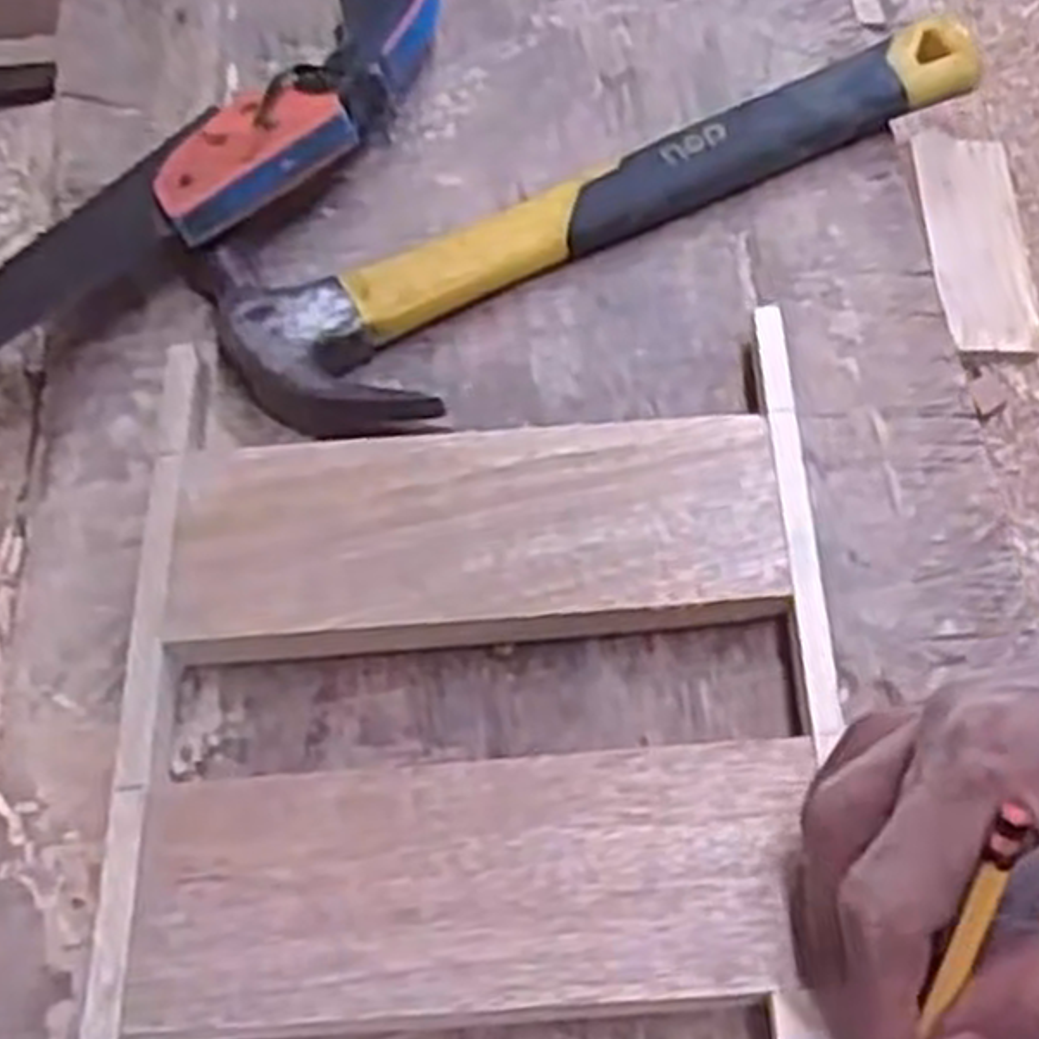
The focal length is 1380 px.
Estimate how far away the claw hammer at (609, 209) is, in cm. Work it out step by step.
Edge pixels: (236, 378), (976, 88)
True size across the line of sight ≈ 31.9 cm
Apparent size = √((976 − 236)² + (378 − 88)²) = 795 px
Distance from the camera = focal length × true size ÷ apparent size = 1380 × 31.9 ÷ 795 = 55.4 cm
